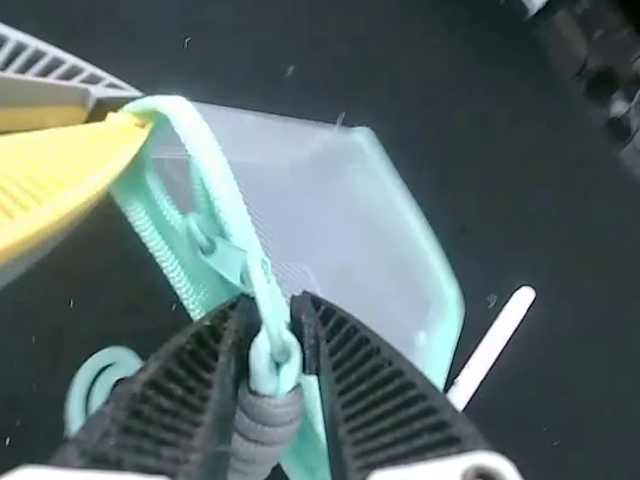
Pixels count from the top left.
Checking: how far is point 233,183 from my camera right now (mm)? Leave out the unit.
139

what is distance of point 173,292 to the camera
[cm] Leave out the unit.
29.1

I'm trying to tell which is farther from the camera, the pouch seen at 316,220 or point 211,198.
pouch seen at 316,220

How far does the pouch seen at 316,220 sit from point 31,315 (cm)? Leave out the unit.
16.9

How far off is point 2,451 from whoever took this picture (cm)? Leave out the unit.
25.4

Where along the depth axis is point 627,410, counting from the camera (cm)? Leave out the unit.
40.0

